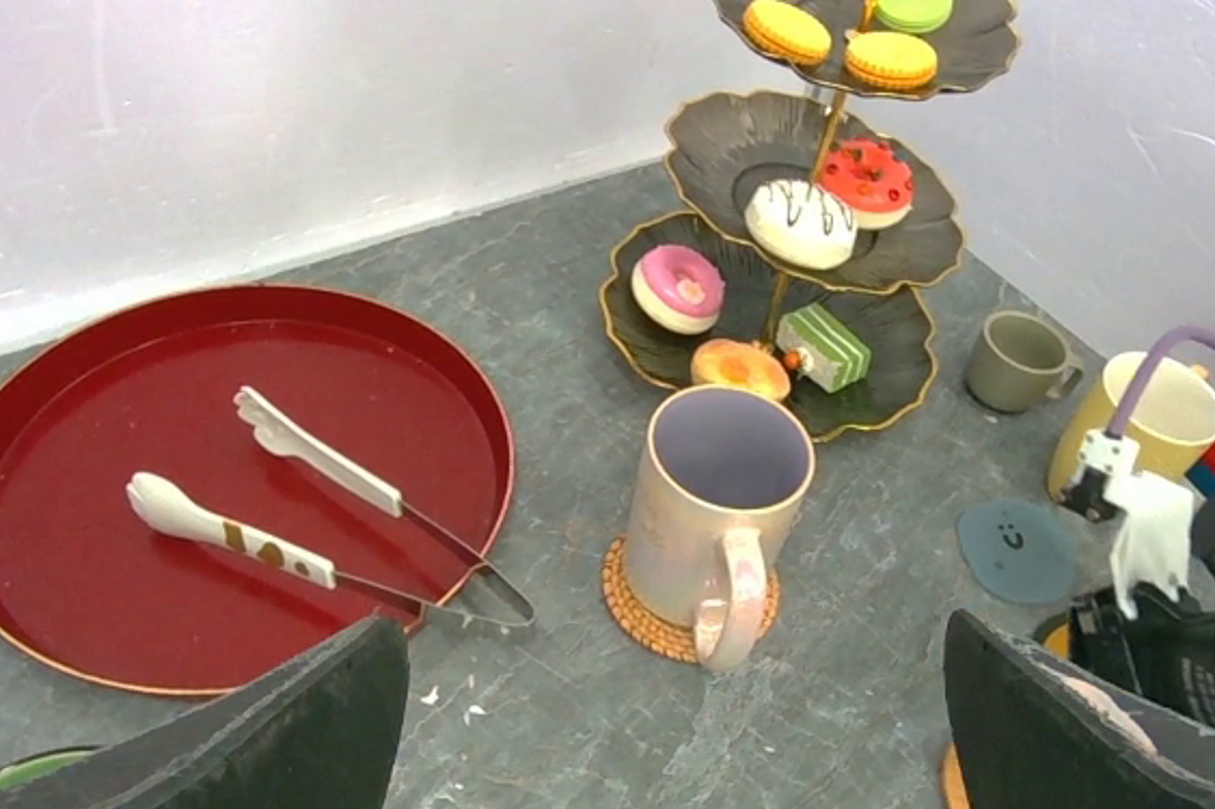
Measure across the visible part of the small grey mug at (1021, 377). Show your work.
Physical size ~ 7.7 cm
Endpoints: (1007, 413), (1044, 320)
Apparent size = sqrt((1044 - 1007)**2 + (413 - 320)**2) = 100 px
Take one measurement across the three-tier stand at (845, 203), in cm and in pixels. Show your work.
Physical size ~ 19.5 cm
Endpoints: (665, 158), (960, 232)
Apparent size = sqrt((960 - 665)**2 + (232 - 158)**2) = 304 px
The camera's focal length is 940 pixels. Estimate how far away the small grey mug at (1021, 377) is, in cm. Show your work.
Depth = focal length * physical size / apparent size = 940 * 7.7 / 100 = 72.4 cm
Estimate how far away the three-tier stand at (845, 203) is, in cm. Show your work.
Depth = focal length * physical size / apparent size = 940 * 19.5 / 304 = 60.3 cm
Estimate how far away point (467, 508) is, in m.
0.566
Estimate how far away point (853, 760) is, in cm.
51.3
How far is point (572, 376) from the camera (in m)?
0.653
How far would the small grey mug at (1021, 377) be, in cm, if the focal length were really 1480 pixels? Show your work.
Depth = focal length * physical size / apparent size = 1480 * 7.7 / 100 = 114.0 cm
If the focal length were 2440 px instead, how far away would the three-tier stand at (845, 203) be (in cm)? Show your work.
Depth = focal length * physical size / apparent size = 2440 * 19.5 / 304 = 156.5 cm
